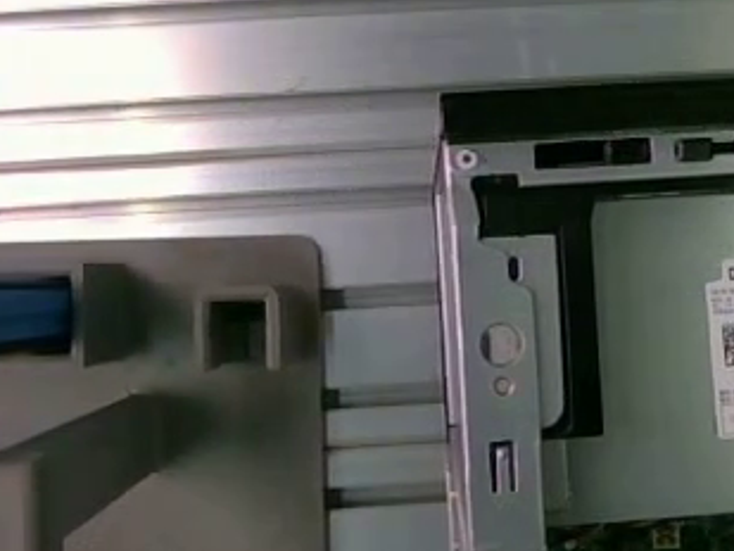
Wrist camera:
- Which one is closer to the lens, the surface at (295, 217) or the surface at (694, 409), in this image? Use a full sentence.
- Between the surface at (295, 217) and the surface at (694, 409), the lens is nearest to the surface at (694, 409).
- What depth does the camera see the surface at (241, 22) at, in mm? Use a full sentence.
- Along the camera's viewing axis, the surface at (241, 22) is 383mm out.
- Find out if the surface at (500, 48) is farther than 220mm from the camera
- Yes.
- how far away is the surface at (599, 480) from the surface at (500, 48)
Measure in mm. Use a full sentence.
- A string stretched from the surface at (500, 48) to the surface at (599, 480) would measure 212mm.
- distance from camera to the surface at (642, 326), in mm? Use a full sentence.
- The estimated depth of the surface at (642, 326) from the camera is 218mm.
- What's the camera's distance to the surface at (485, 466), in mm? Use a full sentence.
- The depth of the surface at (485, 466) is 206mm.
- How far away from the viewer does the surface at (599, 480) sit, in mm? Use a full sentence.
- The depth of the surface at (599, 480) is 219mm.
